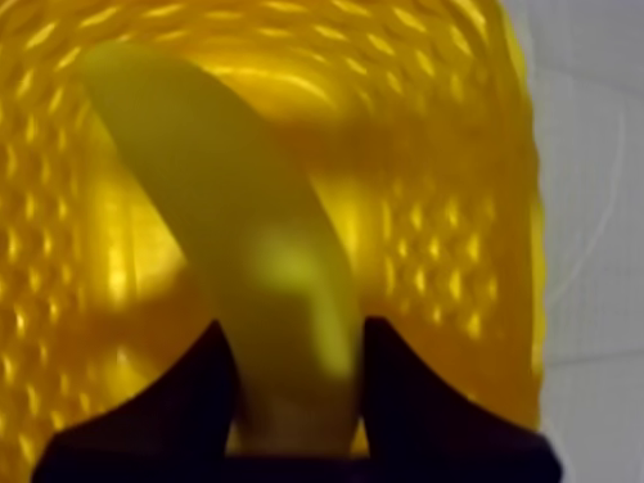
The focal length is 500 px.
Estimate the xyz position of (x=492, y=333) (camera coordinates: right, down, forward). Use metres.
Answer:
(0.059, 0.032, 0.165)

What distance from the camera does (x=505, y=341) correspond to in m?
0.16

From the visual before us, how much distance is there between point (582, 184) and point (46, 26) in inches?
10.97

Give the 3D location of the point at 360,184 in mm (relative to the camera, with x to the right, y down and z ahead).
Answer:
(18, -26, 229)

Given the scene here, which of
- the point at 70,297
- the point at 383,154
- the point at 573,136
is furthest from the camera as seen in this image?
the point at 573,136

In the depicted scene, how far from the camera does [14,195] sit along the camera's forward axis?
15.2 centimetres

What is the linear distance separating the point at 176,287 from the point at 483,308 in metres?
0.13

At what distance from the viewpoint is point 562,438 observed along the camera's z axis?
10.30 inches

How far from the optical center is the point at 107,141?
0.21 metres

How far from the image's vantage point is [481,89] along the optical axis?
0.16 meters

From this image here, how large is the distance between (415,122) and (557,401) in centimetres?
18.5

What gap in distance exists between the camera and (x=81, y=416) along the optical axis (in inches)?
7.13

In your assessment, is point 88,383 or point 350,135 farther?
point 350,135

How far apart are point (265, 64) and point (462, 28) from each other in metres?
0.10

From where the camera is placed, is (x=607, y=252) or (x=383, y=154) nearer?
(x=383, y=154)

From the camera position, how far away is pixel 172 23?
0.606 feet

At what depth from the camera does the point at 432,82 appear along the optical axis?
0.19 meters

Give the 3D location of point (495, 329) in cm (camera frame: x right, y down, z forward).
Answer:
(6.0, 3.0, 16.3)

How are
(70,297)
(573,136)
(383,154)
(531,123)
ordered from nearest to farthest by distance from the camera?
1. (531,123)
2. (70,297)
3. (383,154)
4. (573,136)

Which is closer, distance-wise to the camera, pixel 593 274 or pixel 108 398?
pixel 108 398

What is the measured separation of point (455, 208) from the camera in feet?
0.60

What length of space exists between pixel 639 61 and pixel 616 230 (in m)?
0.12

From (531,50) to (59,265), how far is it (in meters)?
0.27
